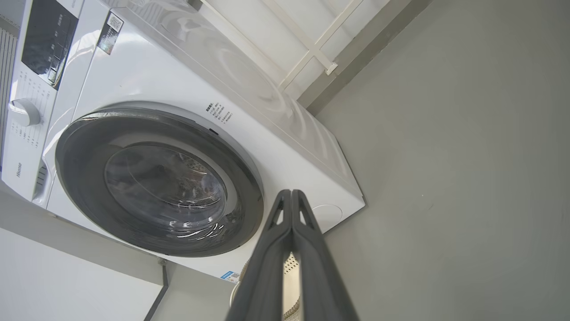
**please estimate depth for the point at <74, 110>
Give it in inches. Format: JSON**
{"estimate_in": 16.4}

**Quick check: how far is the point at <74, 110> from the point at <174, 107>? Give it in inches. Format: JSON**
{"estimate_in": 8.1}

**How far does the point at <278, 164> sit from the point at <494, 111>? Give it in inches. Format: JSON**
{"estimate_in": 19.9}

**Verify: the point at <494, 111> has smaller depth from the camera than the point at <495, 281>. Format: JSON**
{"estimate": false}

**What is the Euclidean distance between the point at <200, 51> and the point at <495, 281>? Give it in inches. Format: JSON**
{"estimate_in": 26.6}

**What's the camera depth reading for the point at <234, 190>? Give it in inches. Format: JSON**
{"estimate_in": 19.4}

**Range to the point at <278, 164>? Give it in inches. Format: JSON**
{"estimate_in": 19.6}

**depth from camera for the point at <200, 51>
Give it in inches. Format: JSON**
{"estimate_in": 18.0}

